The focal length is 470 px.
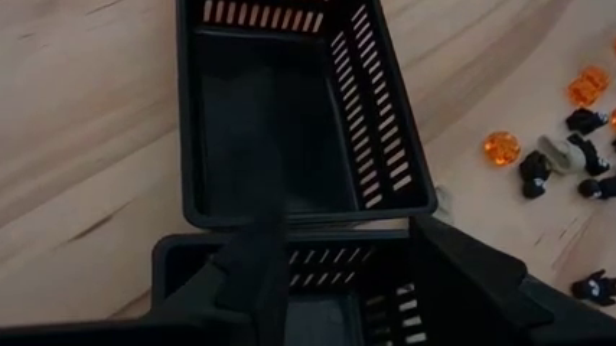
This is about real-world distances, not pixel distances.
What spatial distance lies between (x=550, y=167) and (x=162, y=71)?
265 millimetres

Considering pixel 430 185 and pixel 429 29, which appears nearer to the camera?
pixel 430 185

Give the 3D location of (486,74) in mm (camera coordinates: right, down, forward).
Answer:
(136, -75, 348)

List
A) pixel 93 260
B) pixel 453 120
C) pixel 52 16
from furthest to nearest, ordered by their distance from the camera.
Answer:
pixel 453 120, pixel 52 16, pixel 93 260

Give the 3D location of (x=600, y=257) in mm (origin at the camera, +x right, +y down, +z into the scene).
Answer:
(196, 56, 305)

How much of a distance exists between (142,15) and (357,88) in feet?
0.440

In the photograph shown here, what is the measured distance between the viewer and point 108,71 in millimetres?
253

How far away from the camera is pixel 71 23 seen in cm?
25.9

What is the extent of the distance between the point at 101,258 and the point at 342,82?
16.4 centimetres

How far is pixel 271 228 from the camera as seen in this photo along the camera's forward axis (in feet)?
0.292

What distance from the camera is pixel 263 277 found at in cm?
7.1

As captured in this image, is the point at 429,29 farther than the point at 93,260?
Yes

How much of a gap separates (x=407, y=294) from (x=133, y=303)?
121 millimetres

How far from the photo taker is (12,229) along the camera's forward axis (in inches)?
8.14

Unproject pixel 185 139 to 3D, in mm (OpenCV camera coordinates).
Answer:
(-50, -14, 192)

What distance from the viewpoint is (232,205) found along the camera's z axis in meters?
0.241

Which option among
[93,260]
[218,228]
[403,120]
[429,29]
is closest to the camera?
[218,228]

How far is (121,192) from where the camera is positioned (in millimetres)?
228

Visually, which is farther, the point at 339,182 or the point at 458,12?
the point at 458,12

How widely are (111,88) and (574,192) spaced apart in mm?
308

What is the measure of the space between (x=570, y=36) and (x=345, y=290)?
33.1cm

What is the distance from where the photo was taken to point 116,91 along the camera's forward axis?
25.0 centimetres

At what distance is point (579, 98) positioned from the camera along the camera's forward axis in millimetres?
367
